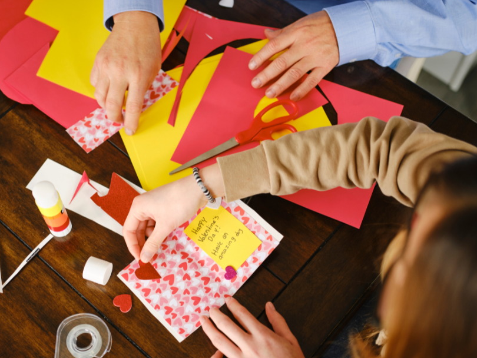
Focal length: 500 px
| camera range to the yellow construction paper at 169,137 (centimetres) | 61.1 |
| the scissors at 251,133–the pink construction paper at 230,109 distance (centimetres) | 5.1 |
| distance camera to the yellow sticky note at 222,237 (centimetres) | 56.2 |
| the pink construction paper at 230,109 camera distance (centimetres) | 62.7 |
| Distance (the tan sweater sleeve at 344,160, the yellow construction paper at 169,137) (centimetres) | 20.8 |
